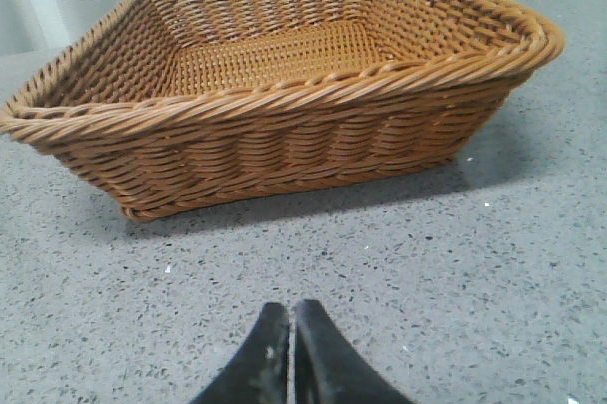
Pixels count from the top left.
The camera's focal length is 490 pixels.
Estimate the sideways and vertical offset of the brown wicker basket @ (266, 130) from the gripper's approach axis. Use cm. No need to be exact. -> left by 1, up by 4
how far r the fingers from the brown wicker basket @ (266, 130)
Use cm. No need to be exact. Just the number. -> 11
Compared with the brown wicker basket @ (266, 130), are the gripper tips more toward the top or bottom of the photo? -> bottom
